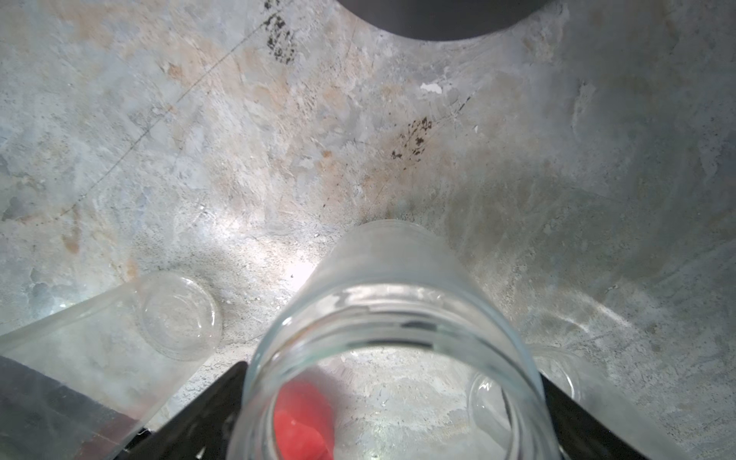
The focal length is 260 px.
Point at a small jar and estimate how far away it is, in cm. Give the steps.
Location: (175, 314)
Endpoints: (77, 303), (132, 438)
Span in pixels = √((132 − 77)² + (438 − 303)²) = 146 px
Physical span ≈ 9.9 cm
Distance from the camera = focal length × physical span / span in pixels = 260 × 9.9 / 146 = 17.6 cm
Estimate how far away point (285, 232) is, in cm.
15.9
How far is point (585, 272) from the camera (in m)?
0.156
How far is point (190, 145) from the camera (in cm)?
15.1
